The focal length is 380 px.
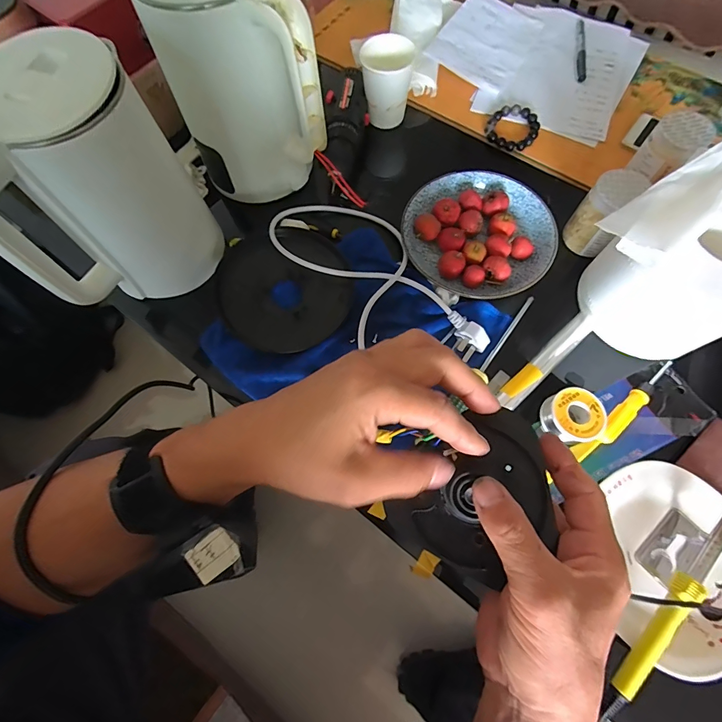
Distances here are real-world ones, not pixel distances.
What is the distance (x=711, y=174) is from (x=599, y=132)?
0.734 feet

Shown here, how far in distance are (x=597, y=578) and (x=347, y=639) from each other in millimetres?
757

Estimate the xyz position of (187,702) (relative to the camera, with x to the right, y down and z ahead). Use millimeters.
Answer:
(-216, 426, 480)

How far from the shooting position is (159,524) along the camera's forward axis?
0.22 meters

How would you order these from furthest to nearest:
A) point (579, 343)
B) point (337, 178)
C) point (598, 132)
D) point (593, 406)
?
point (598, 132) > point (337, 178) > point (579, 343) > point (593, 406)

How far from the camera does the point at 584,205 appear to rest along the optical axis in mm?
441

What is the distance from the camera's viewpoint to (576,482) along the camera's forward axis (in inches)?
9.58

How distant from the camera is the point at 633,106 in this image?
543 millimetres

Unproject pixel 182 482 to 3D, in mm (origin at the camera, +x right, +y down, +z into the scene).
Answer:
(-100, 67, 214)

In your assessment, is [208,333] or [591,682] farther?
[208,333]

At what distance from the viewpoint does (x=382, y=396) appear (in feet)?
0.66

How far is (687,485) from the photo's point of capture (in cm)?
36.7

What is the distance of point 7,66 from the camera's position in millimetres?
292

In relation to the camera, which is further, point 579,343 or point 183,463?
point 579,343

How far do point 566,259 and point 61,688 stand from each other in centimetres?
71.4

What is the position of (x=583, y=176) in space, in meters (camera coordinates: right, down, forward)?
(0.295, -0.245, 0.511)

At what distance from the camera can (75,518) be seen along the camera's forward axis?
0.714ft

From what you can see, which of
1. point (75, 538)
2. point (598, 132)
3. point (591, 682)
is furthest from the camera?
point (598, 132)

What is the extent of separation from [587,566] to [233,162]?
523mm

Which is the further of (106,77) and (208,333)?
(208,333)

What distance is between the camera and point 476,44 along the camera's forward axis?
57.7 cm

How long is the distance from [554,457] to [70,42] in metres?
0.48

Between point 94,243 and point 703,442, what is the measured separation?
2.102 ft
